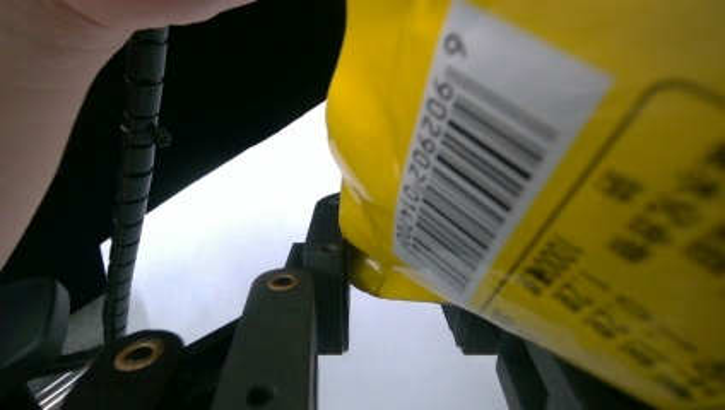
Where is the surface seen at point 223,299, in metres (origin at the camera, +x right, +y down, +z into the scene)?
(-0.104, 0.072, 0.279)

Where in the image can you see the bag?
[548, 171]

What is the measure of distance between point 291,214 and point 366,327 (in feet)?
0.429

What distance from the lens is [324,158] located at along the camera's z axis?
36.6cm

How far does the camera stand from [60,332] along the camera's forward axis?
0.241m

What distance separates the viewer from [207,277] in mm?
300

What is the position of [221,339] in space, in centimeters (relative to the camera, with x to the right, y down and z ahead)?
(-2.6, 2.5, 6.8)

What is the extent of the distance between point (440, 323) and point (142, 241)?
0.963 feet

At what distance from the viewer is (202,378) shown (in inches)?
2.53

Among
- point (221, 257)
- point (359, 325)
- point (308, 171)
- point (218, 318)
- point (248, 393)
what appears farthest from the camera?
point (308, 171)

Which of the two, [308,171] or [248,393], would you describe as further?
[308,171]

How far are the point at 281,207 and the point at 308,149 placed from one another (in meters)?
0.081

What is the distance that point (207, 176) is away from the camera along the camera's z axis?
0.404 metres

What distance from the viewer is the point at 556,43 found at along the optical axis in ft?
0.114

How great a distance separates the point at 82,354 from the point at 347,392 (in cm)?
125.6

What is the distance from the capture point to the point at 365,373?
213 mm

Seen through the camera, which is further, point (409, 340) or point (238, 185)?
point (238, 185)

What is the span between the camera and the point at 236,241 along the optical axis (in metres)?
0.320
